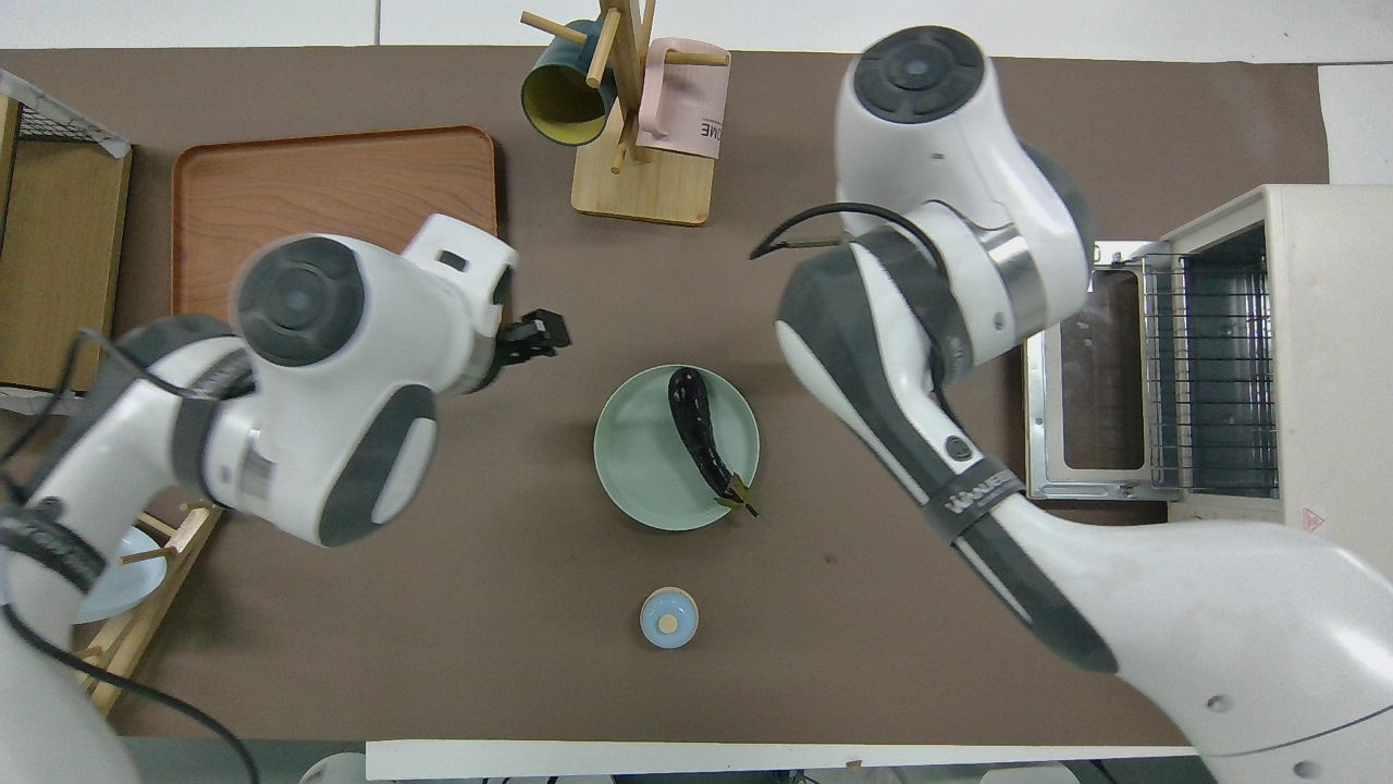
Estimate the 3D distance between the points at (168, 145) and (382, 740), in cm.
73.1
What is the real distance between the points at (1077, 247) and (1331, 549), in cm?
17.4
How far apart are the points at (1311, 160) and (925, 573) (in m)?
0.671
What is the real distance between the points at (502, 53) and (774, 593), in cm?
70.3
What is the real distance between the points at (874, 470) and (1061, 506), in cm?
21.4
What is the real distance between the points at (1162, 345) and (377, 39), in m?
0.967
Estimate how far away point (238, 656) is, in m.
0.816
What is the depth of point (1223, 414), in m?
0.824
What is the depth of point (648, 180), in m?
0.867
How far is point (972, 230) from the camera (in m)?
0.390
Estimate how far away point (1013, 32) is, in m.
0.891
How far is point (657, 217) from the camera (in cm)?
86.6
